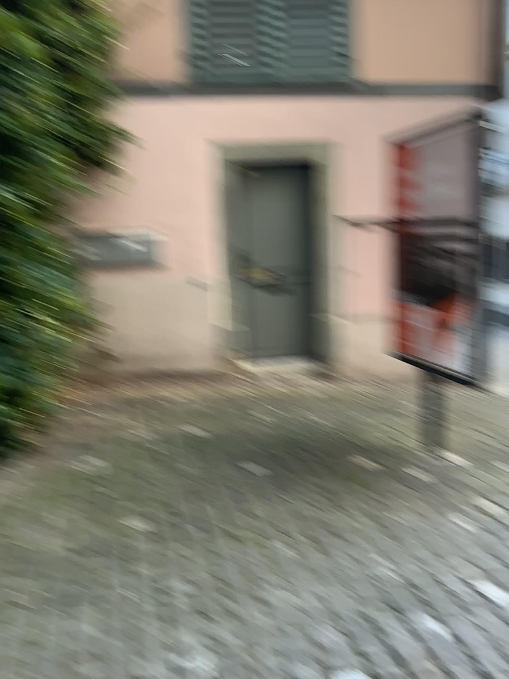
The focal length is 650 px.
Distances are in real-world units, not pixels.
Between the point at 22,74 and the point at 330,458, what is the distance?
2820 mm

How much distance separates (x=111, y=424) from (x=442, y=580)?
2559mm

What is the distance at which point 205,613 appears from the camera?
7.11 ft

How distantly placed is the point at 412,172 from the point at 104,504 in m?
2.43

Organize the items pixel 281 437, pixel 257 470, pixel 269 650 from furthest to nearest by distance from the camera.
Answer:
pixel 281 437 > pixel 257 470 > pixel 269 650

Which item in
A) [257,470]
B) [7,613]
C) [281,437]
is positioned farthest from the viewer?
[281,437]

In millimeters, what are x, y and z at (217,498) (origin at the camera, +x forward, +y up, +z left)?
(3152, -771, 181)

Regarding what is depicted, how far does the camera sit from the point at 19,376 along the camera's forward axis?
3.74 m

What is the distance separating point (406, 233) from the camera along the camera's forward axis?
3.72 m

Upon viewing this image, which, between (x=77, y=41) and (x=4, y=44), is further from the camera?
(x=77, y=41)

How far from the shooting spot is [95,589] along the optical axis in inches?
90.7

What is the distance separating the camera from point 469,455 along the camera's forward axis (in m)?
3.86

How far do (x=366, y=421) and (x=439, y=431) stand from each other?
490mm

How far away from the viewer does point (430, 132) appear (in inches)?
138

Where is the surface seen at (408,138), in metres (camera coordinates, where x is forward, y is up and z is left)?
(3.67, 1.14, -0.88)

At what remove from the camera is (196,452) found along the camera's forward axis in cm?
381

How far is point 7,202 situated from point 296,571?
2.61 m

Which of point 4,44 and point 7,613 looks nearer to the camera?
point 7,613

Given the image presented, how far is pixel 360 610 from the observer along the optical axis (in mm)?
2196

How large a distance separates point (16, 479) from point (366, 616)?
2.00 metres

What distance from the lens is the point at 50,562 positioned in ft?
8.20

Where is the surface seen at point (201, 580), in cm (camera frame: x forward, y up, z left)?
(238, -88, 19)

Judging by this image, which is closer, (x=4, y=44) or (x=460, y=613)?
(x=460, y=613)
